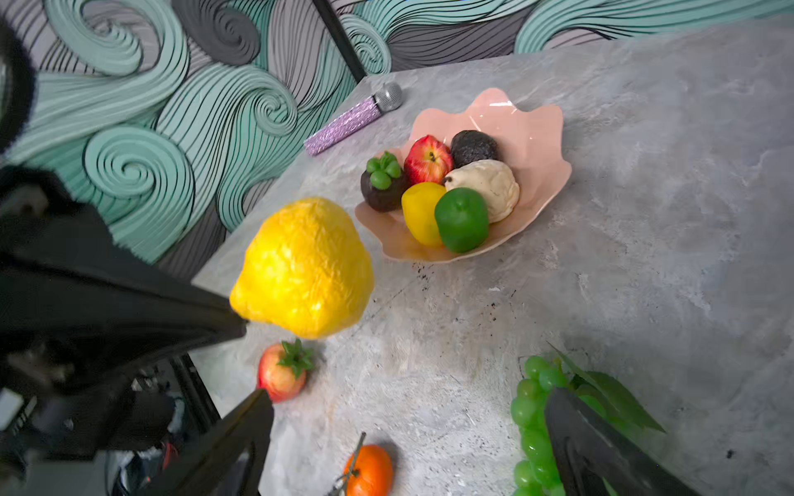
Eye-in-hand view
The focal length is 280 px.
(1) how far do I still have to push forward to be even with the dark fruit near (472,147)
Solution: roughly 280 millimeters
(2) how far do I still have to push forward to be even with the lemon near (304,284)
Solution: roughly 21 millimeters
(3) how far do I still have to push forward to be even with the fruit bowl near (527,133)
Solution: roughly 292 millimeters
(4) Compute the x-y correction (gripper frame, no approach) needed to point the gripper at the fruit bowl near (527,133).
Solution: right 147 millimeters, up 48 millimeters
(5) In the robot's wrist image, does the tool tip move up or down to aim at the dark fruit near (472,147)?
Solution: up
